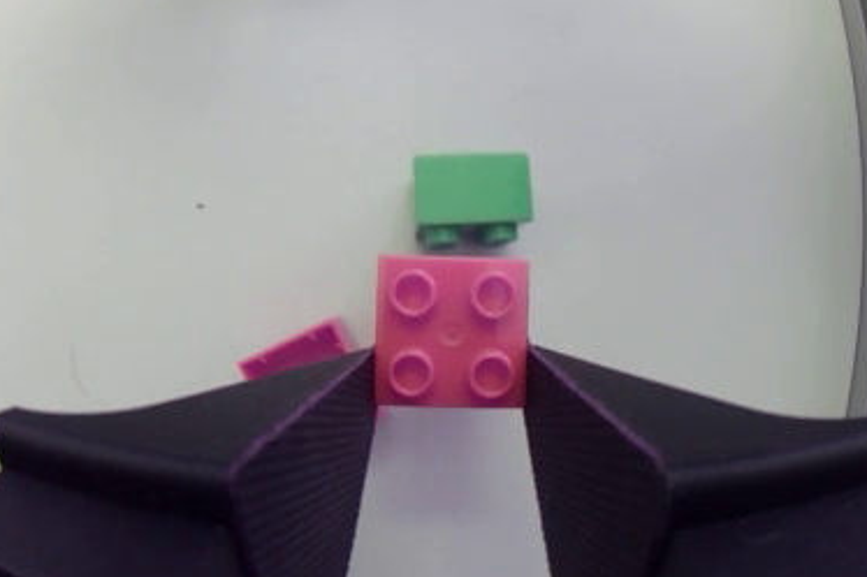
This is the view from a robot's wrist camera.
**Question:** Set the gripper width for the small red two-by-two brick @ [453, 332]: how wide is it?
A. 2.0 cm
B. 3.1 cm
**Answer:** B

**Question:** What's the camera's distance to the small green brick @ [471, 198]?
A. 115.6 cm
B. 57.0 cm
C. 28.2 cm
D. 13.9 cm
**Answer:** D

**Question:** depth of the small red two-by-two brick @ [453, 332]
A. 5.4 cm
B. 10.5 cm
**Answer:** B

